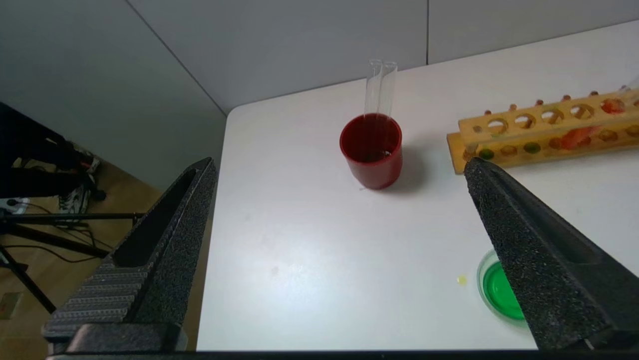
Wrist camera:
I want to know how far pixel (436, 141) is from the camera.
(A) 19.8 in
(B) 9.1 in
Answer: A
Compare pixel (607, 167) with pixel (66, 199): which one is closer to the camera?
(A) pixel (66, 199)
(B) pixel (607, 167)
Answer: B
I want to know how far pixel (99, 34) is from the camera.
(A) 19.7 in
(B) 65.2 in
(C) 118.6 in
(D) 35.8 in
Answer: A
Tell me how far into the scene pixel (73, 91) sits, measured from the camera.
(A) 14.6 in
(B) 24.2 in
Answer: B
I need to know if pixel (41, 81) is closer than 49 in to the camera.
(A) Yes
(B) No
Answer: A
